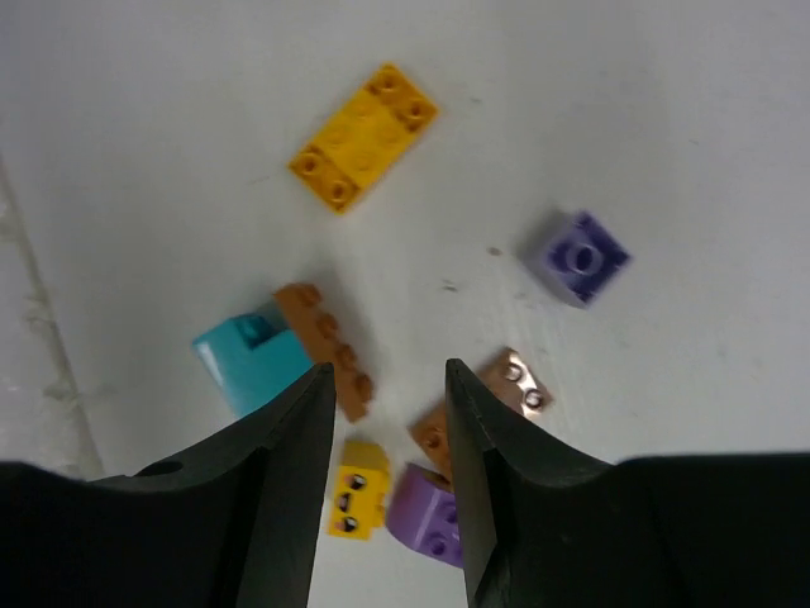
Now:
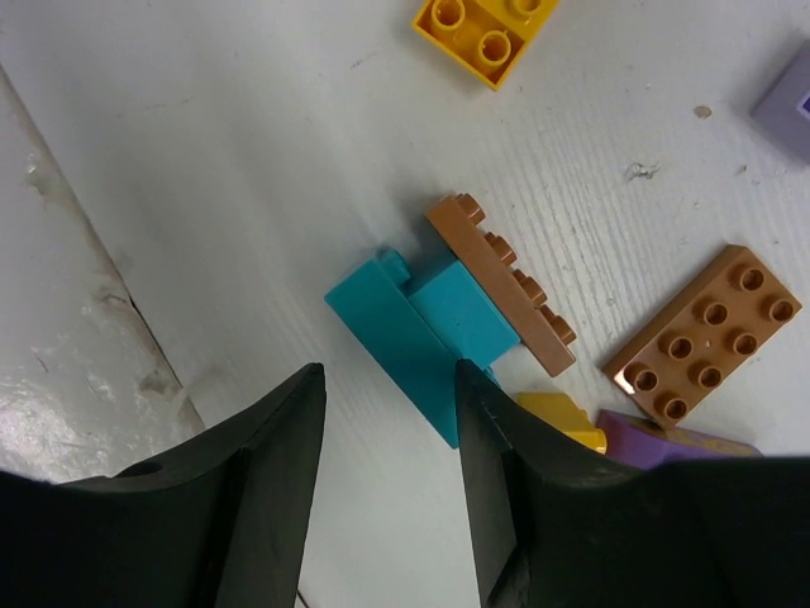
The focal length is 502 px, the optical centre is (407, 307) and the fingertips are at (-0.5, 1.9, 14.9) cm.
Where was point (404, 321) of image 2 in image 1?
[246, 367]
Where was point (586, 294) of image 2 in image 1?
[400, 370]
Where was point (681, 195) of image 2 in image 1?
[478, 307]
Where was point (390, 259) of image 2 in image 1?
[243, 321]
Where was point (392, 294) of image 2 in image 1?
[242, 347]
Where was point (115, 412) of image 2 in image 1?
[17, 410]
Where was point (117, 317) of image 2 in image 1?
[36, 335]
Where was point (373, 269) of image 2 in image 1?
[231, 326]
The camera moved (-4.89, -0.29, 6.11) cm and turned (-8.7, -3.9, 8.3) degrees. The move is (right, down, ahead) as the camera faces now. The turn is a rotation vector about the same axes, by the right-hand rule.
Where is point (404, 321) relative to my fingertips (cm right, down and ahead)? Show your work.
In image 1: (246, 367)
Lens distortion: small
With the camera's turn undone = (246, 367) rotated by (8.7, 3.9, -8.3) degrees = (289, 310)
Shift in x = 289 - 404 = -115 px
Pixels from centre = 289 - 407 = -118 px
Depth = (focal length × move right - pixels from centre × move ahead) / shift = (502 × (-4.89) - (-118) × 6.11) / (-115) = (-2454.78 - (-720.98)) / (-115) = -1733.8 / (-115) = 15.1 cm
Right of the camera = (x - centre x) × depth / focal length = (404 - 407) × 15.1 / 502 = -0.1 cm
Down from the camera = (y - centre y) × depth / focal length = (321 - 307) × 15.1 / 502 = 0.4 cm
From the fingertips = (right, down, depth) - fingertips = (-0.1, 0.4, 15.1) - (-0.5, 1.9, 14.9) = (0.4, -1.5, 0.2) cm
Between the fingers? maybe
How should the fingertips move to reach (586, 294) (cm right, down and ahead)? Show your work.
In image 1: (400, 370)
Lens distortion: small
With the camera's turn undone = (400, 370) rotated by (8.7, 3.9, -8.3) degrees = (438, 292)
Shift in x = 438 - 586 = -148 px
Pixels from centre = 438 - 407 = 31 px
Depth = (focal length × move right - pixels from centre × move ahead) / shift = (502 × (-4.89) - 31 × 6.11) / (-148) = (-2454.78 - 189.41) / (-148) = -2644.19 / (-148) = 17.9 cm
Right of the camera = (x - centre x) × depth / focal length = (586 - 407) × 17.9 / 502 = 6.4 cm
Down from the camera = (y - centre y) × depth / focal length = (294 - 307) × 17.9 / 502 = -0.5 cm
From the fingertips = (right, down, depth) - fingertips = (6.4, -0.5, 17.9) - (-0.5, 1.9, 14.9) = (6.9, -2.4, 3.0) cm
Between the fingers? no
